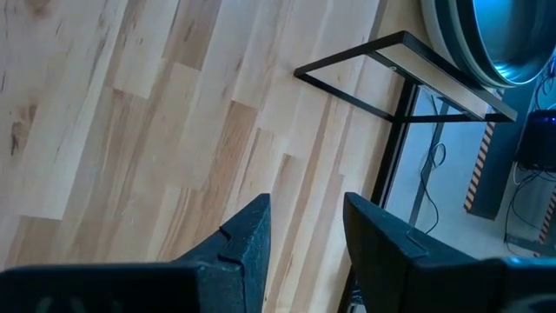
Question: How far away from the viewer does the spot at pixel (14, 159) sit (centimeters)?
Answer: 26.2

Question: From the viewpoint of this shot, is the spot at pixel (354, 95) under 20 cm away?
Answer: No

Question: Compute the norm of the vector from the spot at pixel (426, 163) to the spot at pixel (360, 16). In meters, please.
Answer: 1.718

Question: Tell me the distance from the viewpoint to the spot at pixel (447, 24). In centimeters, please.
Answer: 24.9

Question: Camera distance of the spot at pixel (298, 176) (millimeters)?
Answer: 408

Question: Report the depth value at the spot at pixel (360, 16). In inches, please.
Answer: 16.6

